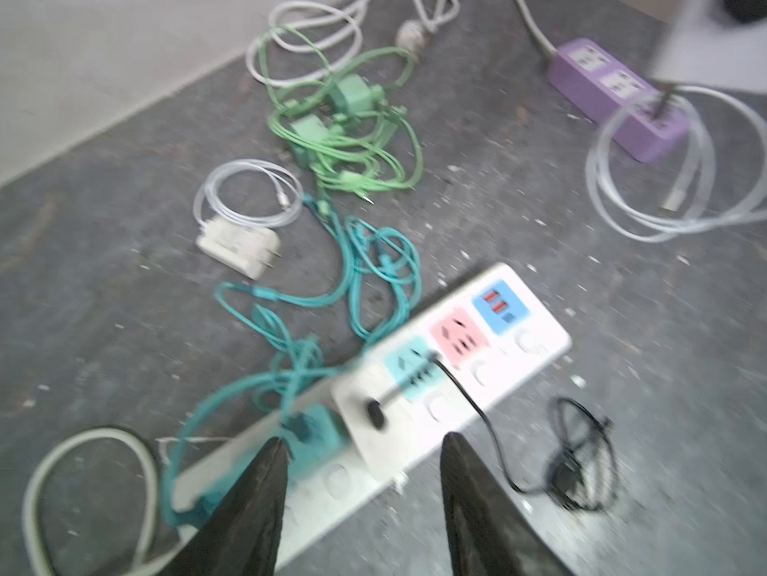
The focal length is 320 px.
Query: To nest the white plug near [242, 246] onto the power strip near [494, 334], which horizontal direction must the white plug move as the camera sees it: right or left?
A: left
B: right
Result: B
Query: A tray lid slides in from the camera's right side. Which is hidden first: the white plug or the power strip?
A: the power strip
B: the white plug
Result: A
